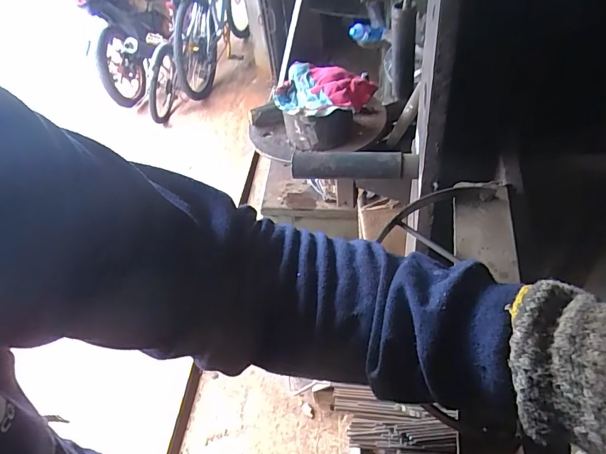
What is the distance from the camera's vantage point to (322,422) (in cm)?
118.9

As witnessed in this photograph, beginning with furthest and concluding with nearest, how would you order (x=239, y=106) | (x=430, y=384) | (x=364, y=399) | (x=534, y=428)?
(x=239, y=106) > (x=364, y=399) > (x=430, y=384) > (x=534, y=428)

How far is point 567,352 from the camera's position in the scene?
16.6 centimetres

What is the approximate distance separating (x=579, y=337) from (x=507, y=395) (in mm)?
39

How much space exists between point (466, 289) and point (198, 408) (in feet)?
4.06

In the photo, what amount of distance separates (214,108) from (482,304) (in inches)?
107.75

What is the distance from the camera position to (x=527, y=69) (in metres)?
0.48

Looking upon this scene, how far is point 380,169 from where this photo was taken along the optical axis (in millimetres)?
519

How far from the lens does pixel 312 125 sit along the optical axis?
0.64 metres

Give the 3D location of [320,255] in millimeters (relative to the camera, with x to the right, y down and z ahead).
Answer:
(11, 18, 258)

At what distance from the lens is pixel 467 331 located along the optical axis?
0.631ft

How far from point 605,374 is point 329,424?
114.2 centimetres

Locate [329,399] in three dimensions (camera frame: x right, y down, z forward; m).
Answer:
(0.077, 0.487, 1.191)

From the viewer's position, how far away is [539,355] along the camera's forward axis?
171 millimetres

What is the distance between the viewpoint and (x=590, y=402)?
0.15 meters

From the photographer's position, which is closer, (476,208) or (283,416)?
(476,208)

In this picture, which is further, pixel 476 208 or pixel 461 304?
pixel 476 208

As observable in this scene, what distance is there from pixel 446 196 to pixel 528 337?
24.2 cm

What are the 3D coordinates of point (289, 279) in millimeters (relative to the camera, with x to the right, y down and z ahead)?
(-8, 32, 255)

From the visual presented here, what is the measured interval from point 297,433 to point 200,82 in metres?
2.29

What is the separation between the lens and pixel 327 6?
2.44m

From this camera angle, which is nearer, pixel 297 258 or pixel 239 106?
pixel 297 258

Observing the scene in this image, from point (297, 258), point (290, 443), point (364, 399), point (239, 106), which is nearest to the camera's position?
point (297, 258)
